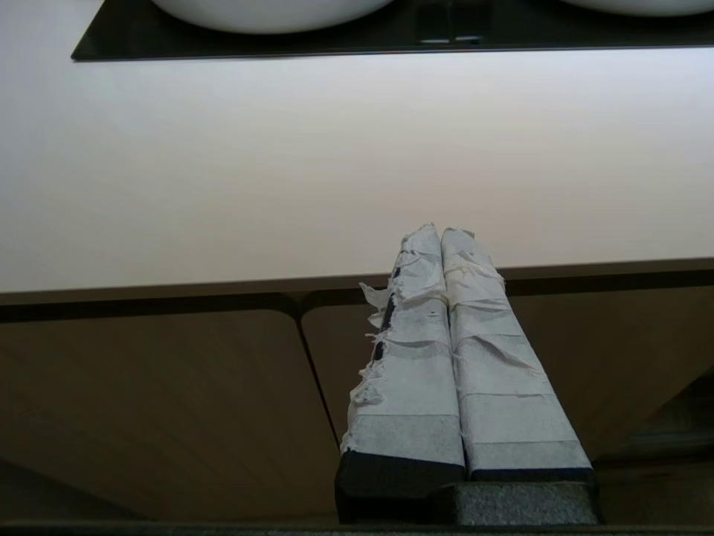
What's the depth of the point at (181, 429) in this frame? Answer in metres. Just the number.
0.568

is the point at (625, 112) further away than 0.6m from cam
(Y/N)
N

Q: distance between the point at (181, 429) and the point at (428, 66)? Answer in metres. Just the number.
0.476

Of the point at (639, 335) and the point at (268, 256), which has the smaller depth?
point at (268, 256)

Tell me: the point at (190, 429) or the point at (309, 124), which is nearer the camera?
point at (309, 124)

